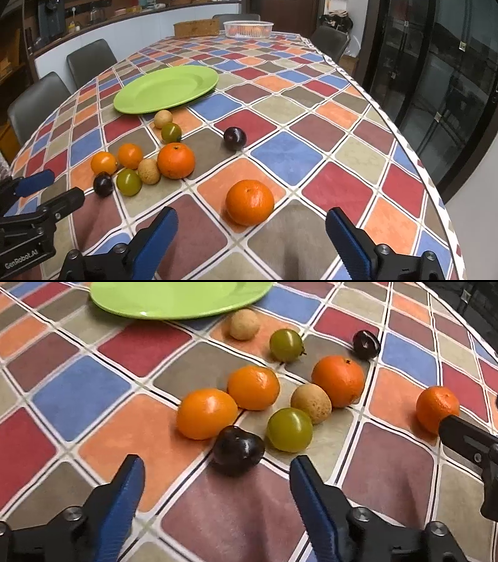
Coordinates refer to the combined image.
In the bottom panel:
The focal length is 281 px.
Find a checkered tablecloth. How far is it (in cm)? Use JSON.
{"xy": [93, 393], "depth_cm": 20.2}
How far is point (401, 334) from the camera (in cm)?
27.4
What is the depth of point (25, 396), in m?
0.20
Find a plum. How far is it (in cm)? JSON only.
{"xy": [237, 450], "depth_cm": 14.8}
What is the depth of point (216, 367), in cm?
22.3
